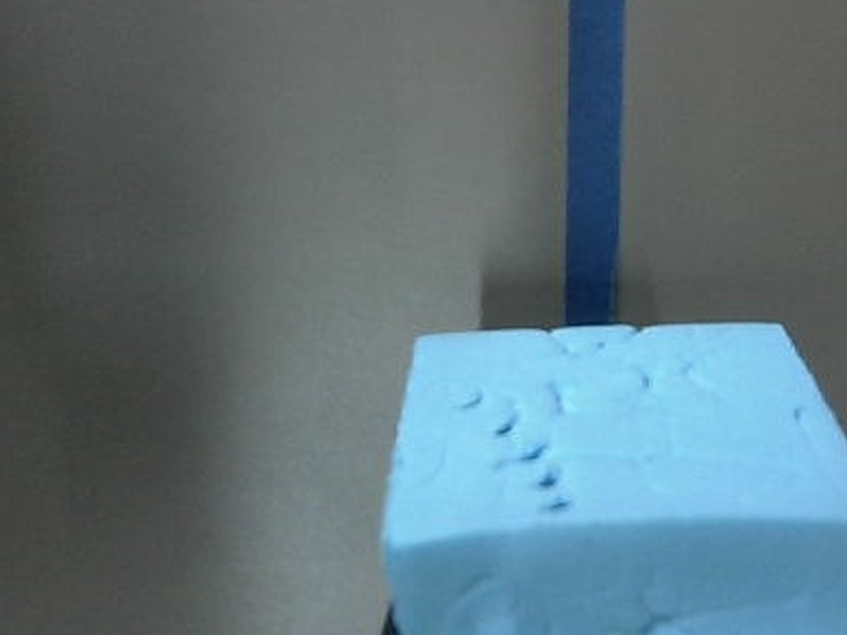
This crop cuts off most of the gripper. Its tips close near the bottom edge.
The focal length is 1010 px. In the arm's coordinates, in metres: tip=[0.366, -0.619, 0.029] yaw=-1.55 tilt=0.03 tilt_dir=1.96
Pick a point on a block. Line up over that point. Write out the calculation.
Block: at (634, 536)
Spot straight below the gripper: (614, 616)
Gap right in the picture ~ 0.002 m
Gap up in the picture ~ 0.028 m
Picture right, in the arm's axes = (cos(yaw), sin(yaw)) = (cos(-1.55), sin(-1.55)) = (0.021, -1.000)
Picture up, in the arm's axes = (-sin(yaw), cos(yaw)) = (1.000, 0.021)
Move = gap right * picture right + gap up * picture up = 0.002 * (0.021, -1.000) + 0.028 * (1.000, 0.021) = (0.028, -0.001) m
Target = tip + move = (0.366, -0.619) + (0.028, -0.001) = (0.394, -0.620) m
Distance to move = sqrt(0.028**2 + (-0.001)**2) = 0.028 m
Lined up before moving (within 0.02 m)? 0.028 >= 0.02, so no
